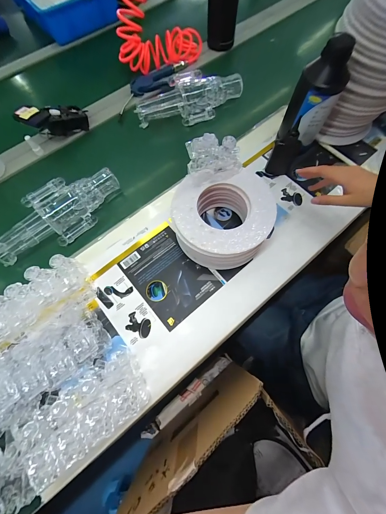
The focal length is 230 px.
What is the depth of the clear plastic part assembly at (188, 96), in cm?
60.7
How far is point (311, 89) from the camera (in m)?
0.434
